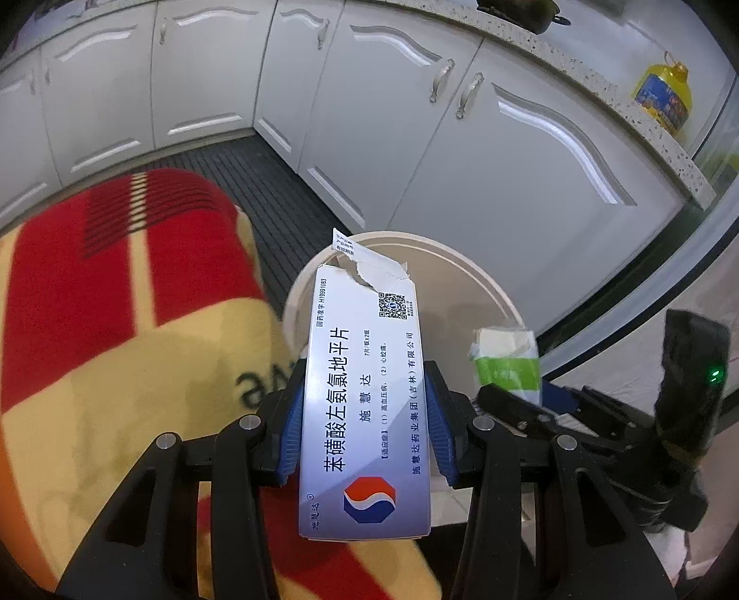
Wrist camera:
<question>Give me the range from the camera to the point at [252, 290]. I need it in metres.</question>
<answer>0.158 metres</answer>
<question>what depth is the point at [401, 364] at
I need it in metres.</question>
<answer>0.111 metres</answer>
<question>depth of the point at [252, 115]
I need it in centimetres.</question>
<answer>104.0 centimetres</answer>
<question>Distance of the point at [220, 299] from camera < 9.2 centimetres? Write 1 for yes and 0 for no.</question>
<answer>0</answer>
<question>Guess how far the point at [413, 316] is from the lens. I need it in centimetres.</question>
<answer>12.2 centimetres</answer>
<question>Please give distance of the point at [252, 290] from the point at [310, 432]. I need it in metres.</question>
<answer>0.096 metres</answer>
